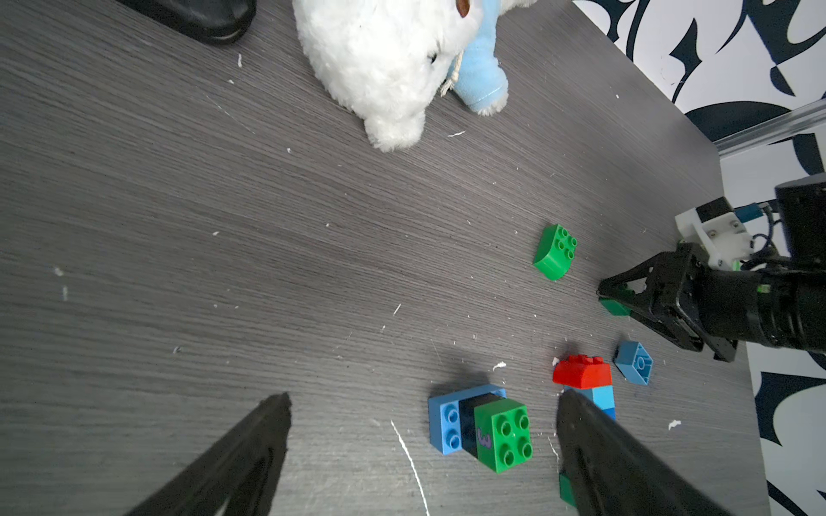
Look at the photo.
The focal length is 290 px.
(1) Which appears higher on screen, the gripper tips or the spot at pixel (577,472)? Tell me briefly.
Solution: In the camera image, the gripper tips appear higher than the spot at pixel (577,472).
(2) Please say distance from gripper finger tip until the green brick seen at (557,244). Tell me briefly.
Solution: My estimate: 25.6 cm.
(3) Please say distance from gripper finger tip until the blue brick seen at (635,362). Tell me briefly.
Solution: My estimate: 34.7 cm.
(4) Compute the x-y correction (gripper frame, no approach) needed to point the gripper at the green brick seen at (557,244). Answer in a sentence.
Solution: You'd move 14.3 cm to the right and 4.4 cm down.
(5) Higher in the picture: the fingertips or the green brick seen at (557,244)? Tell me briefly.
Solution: In the picture, the green brick seen at (557,244) appears higher than the fingertips.
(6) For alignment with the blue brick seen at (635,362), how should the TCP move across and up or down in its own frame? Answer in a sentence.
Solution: To center the blue brick seen at (635,362) on the tool axis, the gripper moves 24.5 cm to the right and 17.0 cm down.
